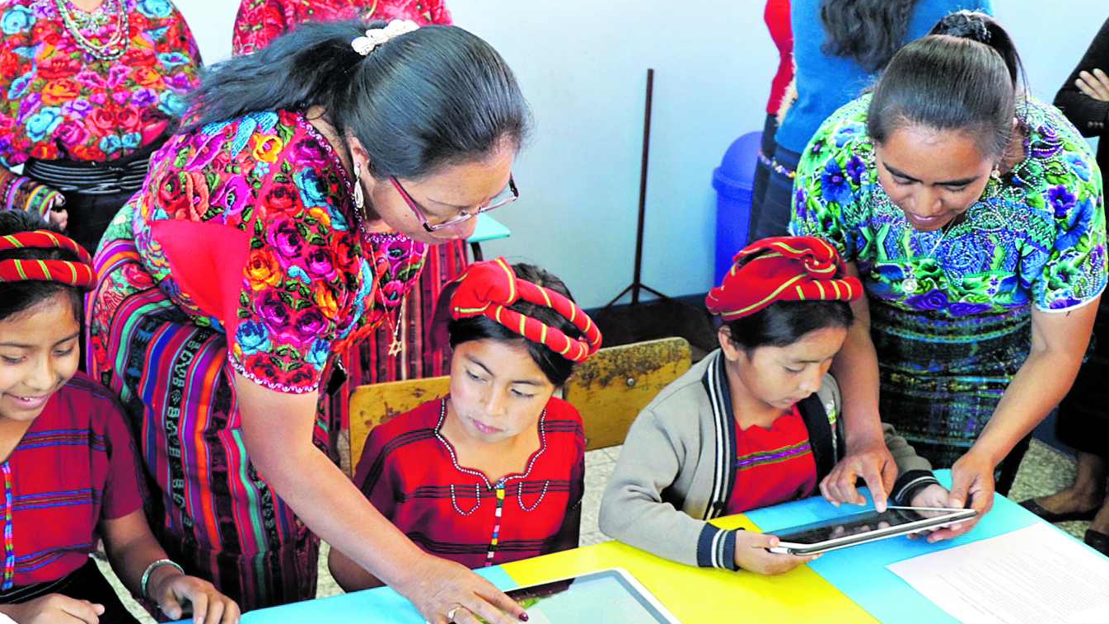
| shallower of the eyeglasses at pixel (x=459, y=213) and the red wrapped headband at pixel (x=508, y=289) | The eyeglasses. |
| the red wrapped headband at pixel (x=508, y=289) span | 0.20 m. |
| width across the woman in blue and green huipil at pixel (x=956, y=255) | 0.41 m. |
